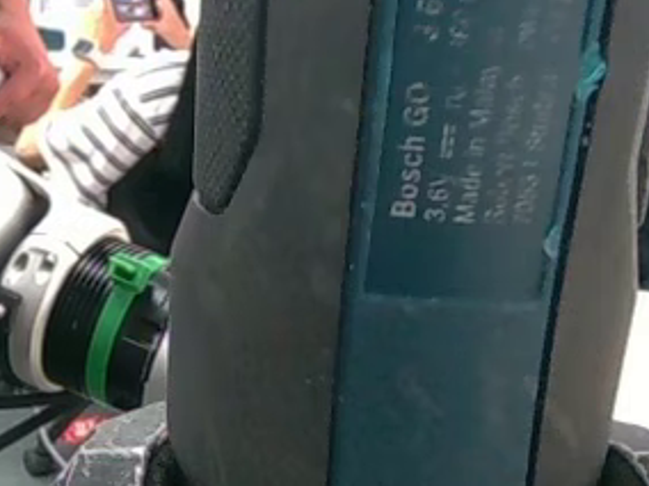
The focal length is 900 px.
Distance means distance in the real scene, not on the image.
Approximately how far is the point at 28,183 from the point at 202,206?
269mm

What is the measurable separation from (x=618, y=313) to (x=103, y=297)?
0.813 ft

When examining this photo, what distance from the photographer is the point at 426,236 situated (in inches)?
2.45

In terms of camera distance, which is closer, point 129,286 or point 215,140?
point 215,140

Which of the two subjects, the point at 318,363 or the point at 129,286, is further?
the point at 129,286

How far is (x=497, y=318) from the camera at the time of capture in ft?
0.21

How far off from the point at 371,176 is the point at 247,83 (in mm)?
11

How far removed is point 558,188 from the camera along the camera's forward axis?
0.06 metres

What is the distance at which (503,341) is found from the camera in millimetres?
64

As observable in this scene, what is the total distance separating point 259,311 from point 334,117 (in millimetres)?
15

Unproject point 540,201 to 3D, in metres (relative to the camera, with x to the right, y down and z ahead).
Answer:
(0.015, -0.003, 0.063)

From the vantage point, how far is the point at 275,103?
2.50 inches

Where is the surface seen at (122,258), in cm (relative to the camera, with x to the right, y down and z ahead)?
(-6.8, 0.6, 30.2)

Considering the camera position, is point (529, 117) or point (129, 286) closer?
point (529, 117)

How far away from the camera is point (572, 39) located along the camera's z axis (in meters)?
0.06

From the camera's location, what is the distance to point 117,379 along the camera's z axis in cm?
29.6

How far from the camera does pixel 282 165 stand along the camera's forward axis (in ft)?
0.21

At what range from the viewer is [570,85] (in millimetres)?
62

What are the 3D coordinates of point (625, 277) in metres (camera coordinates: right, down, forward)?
(0.023, 0.003, 0.068)
